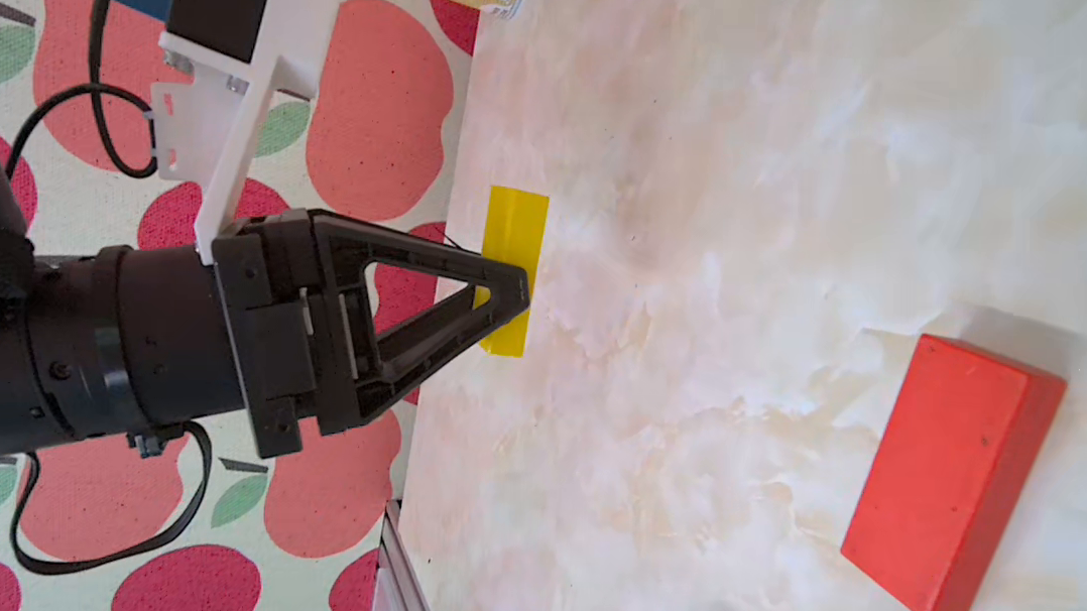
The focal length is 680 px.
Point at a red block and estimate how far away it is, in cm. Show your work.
Pixel: (975, 410)
Edges: (901, 601), (995, 355)
Size in the image = √((995 - 901)² + (601 - 355)²) = 263 px
True size ≈ 6.0 cm
Depth = focal length · true size / size in the image = 680 · 6.0 / 263 = 15.5 cm
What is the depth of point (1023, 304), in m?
0.164
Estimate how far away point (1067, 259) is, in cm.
15.6
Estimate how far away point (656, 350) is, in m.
0.299
